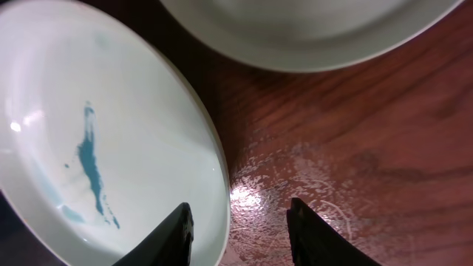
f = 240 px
[request] Current distance from fingertips to the smeared plate at pixel column 97, row 162? Tell me briefly.
[reply] Around 115 mm, I'd say.
